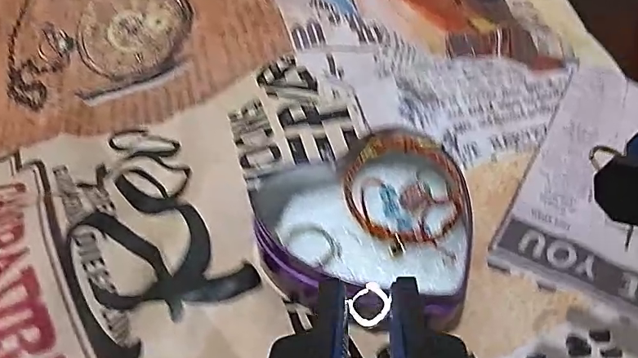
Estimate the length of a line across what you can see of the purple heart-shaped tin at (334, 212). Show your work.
Physical size ≈ 9.8 cm
Edge pixels: (252, 199), (472, 236)
Apparent size = √((472 − 252)² + (236 − 199)²) = 223 px
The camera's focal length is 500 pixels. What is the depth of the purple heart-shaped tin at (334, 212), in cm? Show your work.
Distance from the camera = focal length × physical size / apparent size = 500 × 9.8 / 223 = 22.0 cm
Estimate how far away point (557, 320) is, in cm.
21.2
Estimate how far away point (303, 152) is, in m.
0.272
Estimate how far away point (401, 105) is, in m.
0.307
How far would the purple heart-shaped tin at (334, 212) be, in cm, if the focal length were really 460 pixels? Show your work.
Distance from the camera = focal length × physical size / apparent size = 460 × 9.8 / 223 = 20.2 cm
